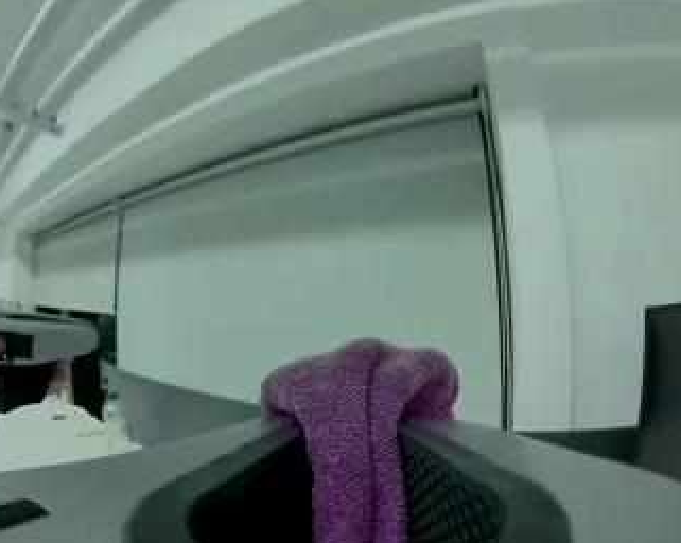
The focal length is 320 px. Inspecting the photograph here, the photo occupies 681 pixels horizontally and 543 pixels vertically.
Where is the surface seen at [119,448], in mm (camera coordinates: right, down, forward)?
(-646, 527, 782)

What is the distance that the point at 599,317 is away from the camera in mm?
496

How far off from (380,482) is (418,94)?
932 millimetres

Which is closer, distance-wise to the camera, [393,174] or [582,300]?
[582,300]

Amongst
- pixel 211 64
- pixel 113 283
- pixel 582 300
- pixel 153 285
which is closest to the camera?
pixel 582 300

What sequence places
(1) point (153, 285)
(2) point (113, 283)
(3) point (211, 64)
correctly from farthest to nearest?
1. (2) point (113, 283)
2. (1) point (153, 285)
3. (3) point (211, 64)

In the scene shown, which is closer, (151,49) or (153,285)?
(151,49)

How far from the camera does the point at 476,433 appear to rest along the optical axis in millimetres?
85

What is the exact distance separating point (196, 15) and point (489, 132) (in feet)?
3.45

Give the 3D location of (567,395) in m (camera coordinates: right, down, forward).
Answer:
(0.402, 0.228, 0.483)

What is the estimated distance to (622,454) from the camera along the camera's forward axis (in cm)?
38.8

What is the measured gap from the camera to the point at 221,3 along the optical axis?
0.83 metres

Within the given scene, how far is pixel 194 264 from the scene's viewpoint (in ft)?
4.01

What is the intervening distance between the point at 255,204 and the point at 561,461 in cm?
113.8

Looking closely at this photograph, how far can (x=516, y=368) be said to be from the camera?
1.754ft

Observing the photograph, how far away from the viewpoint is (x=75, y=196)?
144.6cm

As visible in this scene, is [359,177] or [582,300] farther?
[359,177]

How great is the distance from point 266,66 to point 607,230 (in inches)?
40.51

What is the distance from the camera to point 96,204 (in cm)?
158.8

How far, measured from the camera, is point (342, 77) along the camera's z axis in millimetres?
741

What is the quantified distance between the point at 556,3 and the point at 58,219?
9.327 feet

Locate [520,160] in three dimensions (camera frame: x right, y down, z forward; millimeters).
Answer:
(352, -215, 551)

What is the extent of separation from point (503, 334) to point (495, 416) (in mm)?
215
